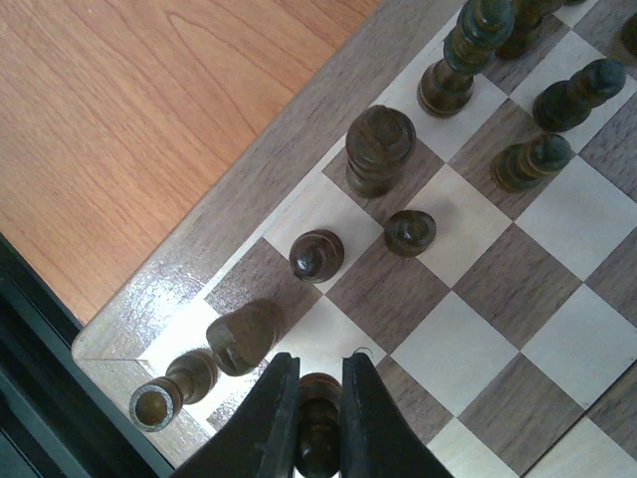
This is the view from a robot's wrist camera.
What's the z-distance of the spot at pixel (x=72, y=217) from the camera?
7 in.

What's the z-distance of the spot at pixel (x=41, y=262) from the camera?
7 in.

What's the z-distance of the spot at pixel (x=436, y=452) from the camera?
5 in.

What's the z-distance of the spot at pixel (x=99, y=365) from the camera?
6 in.

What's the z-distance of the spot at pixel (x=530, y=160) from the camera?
4 in.

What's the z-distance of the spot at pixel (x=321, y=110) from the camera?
5 in.

